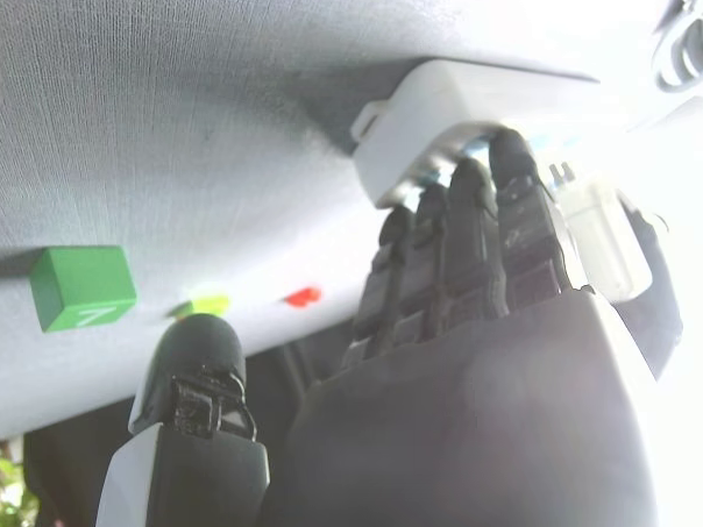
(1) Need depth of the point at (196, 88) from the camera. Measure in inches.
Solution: 5.1 inches from the camera.
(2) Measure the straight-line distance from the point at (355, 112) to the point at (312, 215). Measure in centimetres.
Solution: I'd say 9.7 centimetres.
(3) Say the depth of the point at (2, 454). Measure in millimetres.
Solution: The point at (2, 454) sits about 1726 millimetres away.
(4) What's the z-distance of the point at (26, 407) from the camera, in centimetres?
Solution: About 42.2 centimetres.
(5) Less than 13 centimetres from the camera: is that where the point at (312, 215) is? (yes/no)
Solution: no
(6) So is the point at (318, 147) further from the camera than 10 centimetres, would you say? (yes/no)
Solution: yes
